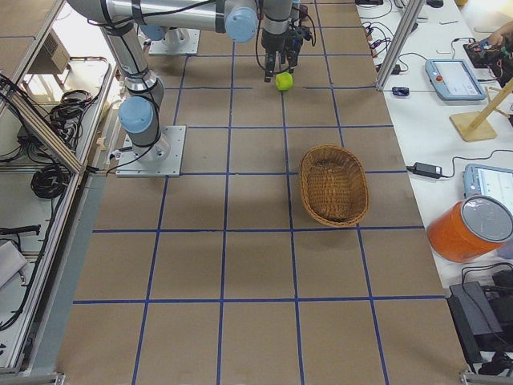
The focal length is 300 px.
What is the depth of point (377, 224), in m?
1.067
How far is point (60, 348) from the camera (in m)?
0.884
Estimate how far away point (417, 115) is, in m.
1.437
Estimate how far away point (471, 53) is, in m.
1.635
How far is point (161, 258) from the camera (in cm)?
101.6
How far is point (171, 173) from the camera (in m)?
1.179
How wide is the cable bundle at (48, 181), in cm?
22.8
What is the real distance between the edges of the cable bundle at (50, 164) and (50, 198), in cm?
23.3
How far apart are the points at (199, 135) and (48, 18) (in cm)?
124.5
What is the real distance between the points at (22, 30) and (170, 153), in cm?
123.8
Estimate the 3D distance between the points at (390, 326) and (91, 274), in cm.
97.4
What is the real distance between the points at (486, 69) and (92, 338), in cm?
216.5
